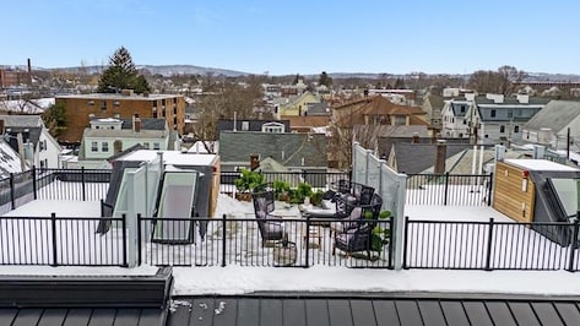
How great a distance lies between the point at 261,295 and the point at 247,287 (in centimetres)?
31

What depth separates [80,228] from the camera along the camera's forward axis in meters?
9.56

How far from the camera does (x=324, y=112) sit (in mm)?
71006

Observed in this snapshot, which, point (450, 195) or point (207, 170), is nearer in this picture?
point (207, 170)

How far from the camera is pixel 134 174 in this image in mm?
7636

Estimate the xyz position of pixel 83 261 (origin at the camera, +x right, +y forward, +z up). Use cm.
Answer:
(-308, 773, -148)

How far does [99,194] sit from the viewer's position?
12.3m

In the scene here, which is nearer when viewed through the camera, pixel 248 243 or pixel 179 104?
pixel 248 243

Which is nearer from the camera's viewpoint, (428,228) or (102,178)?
(428,228)

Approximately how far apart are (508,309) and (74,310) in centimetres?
531

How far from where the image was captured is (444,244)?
864 cm

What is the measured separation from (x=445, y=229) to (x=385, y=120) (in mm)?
45117

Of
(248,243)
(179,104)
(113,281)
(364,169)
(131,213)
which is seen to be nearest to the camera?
(113,281)

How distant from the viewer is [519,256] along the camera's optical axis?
878 centimetres

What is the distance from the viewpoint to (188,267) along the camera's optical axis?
297 inches

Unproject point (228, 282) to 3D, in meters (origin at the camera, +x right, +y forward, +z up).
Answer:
(-0.83, 7.01, -1.61)

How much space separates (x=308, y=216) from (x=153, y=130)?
38557 millimetres

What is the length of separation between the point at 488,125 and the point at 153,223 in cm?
5599

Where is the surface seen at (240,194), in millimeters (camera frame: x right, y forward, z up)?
(-1153, 12275, -734)

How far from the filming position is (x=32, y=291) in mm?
6138

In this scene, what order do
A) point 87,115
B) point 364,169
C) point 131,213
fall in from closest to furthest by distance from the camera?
point 131,213 → point 364,169 → point 87,115

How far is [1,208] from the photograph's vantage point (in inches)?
410

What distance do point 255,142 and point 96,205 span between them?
24.6 metres
